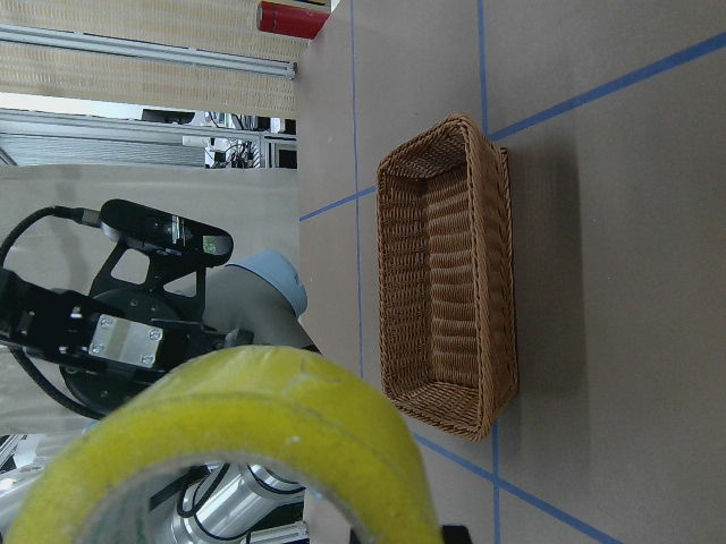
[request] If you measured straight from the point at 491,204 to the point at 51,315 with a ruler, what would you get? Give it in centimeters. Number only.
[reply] 41.6
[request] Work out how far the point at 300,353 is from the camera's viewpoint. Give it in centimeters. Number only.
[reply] 13.8
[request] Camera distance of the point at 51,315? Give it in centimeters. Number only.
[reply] 28.4
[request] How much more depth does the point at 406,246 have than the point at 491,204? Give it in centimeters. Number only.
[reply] 18.4
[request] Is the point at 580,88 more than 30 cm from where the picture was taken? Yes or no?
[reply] yes
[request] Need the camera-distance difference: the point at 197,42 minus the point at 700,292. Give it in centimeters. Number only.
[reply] 124.8
